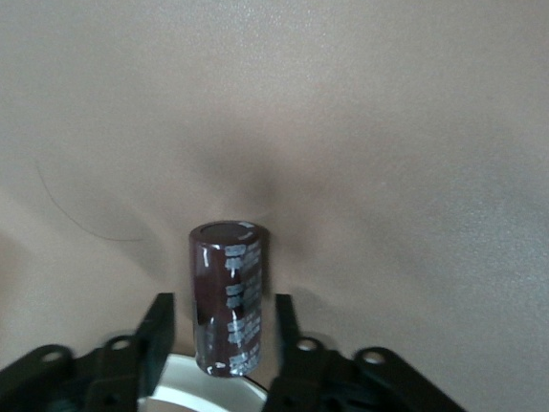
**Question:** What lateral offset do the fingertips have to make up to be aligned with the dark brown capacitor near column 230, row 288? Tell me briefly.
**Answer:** Around 0.4 centimetres to the right.

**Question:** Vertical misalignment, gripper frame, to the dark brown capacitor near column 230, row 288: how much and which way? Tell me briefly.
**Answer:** About 2.4 centimetres up.

